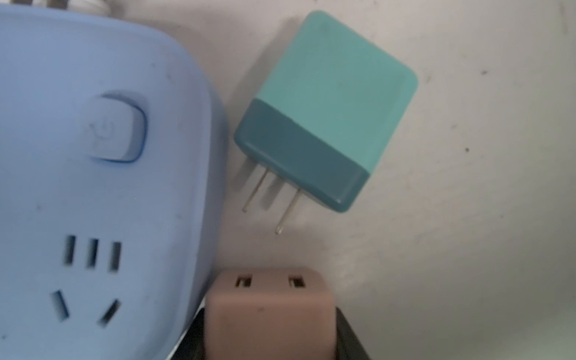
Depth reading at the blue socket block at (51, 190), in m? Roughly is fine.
Roughly 0.06 meters.
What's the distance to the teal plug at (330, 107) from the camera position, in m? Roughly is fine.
Roughly 0.08 meters.
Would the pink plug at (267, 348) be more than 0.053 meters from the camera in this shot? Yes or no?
Yes.
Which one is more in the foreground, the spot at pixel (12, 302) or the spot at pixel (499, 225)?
The spot at pixel (12, 302).
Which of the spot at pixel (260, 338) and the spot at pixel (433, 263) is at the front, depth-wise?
The spot at pixel (260, 338).
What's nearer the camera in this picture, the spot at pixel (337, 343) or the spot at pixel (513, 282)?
The spot at pixel (337, 343).
